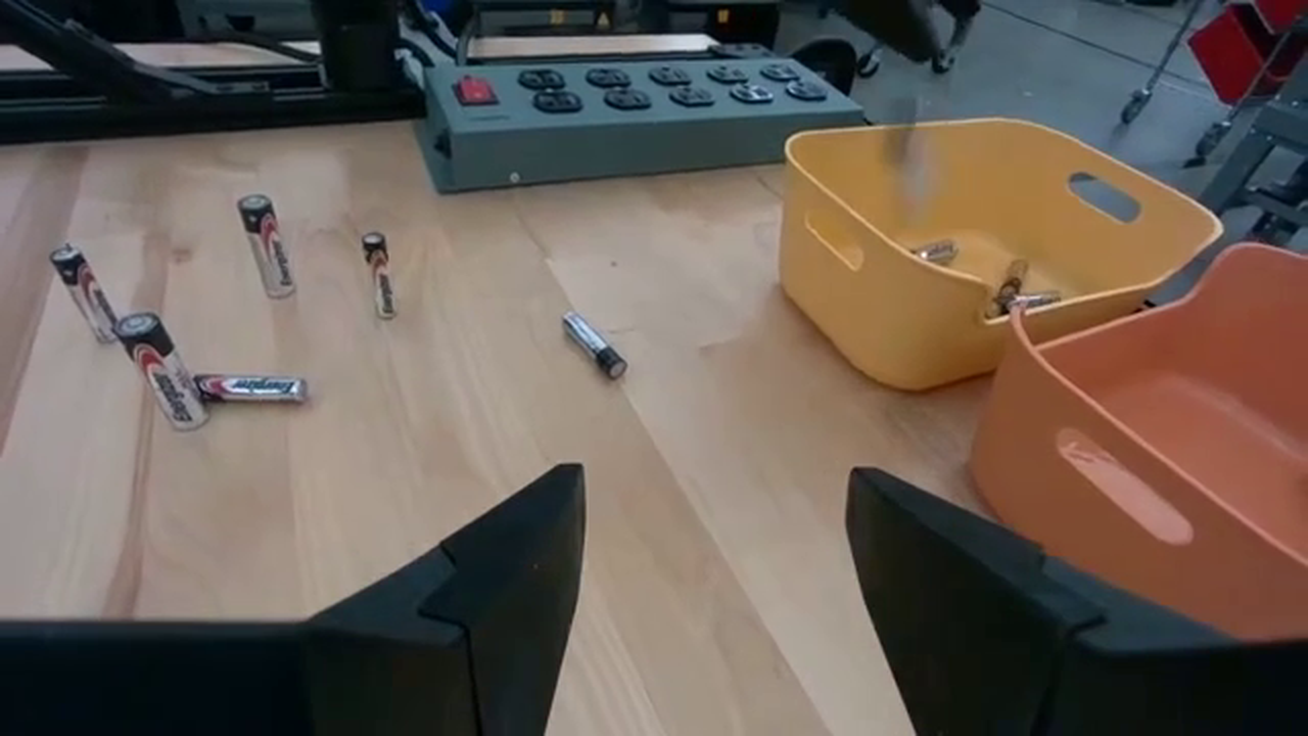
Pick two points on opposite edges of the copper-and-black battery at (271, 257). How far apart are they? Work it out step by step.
True span ≈ 5.1 cm
Opposite edges: (251, 194), (284, 295)
Apparent span = sqrt((284 - 251)^2 + (295 - 194)^2) = 106 px
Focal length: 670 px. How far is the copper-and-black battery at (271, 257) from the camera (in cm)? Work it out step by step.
Depth = focal length * true span / apparent span = 670 * 5.1 / 106 = 32.2 cm
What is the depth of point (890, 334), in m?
0.298
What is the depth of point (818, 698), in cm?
20.9
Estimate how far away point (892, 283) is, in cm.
28.1
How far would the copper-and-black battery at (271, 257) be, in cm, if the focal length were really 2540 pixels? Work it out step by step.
Depth = focal length * true span / apparent span = 2540 * 5.1 / 106 = 122.2 cm
